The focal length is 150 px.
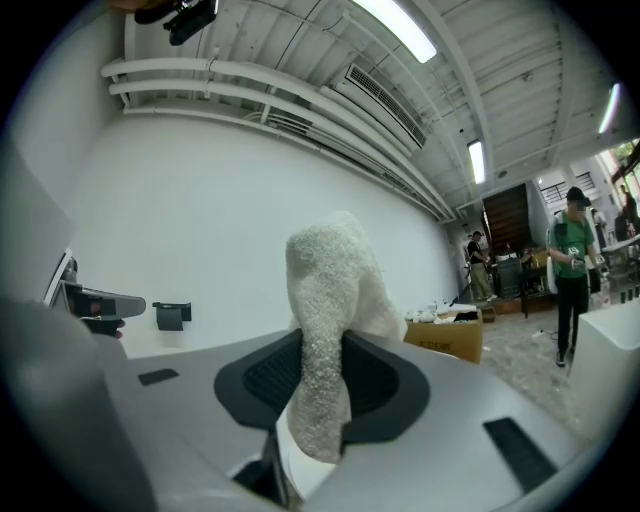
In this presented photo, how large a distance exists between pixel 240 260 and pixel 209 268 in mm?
183

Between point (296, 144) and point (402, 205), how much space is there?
73.49 inches

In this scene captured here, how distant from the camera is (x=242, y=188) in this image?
927mm

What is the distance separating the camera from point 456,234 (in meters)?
3.752

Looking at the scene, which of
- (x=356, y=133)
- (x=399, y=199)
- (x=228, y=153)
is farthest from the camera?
(x=399, y=199)

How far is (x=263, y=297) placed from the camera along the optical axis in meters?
0.867

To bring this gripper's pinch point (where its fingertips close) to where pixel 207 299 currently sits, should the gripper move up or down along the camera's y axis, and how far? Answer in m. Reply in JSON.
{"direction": "down", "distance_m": 0.178}

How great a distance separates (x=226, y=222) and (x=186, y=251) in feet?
0.951

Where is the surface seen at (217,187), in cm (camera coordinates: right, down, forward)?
(-69.1, -45.6, 82.9)

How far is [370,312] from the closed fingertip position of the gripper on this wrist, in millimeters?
46

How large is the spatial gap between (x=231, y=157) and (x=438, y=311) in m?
2.617

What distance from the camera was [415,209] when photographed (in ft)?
8.505

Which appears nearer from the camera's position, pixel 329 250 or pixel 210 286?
pixel 329 250

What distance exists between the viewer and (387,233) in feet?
5.829

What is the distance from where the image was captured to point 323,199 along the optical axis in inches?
51.83

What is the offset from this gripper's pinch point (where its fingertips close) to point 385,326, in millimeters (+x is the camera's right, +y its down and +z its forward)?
(59, 5, 8)

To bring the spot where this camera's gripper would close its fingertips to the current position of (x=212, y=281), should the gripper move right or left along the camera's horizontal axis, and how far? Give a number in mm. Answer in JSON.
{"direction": "left", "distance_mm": 601}

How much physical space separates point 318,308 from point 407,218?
103.98 inches

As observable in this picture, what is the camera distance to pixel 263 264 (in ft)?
2.993

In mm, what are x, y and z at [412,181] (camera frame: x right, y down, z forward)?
(1328, -1117, 1919)

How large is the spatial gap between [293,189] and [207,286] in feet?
3.046

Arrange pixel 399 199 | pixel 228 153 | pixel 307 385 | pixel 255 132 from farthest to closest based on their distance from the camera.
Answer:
pixel 399 199
pixel 255 132
pixel 228 153
pixel 307 385

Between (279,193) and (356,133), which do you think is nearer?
(279,193)

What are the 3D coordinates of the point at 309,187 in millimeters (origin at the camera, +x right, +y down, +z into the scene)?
(-116, -609, 1258)

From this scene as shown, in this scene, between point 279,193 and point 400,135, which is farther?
point 400,135

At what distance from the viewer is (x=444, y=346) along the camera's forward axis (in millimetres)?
1091

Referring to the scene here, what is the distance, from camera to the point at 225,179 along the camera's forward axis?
86.7cm
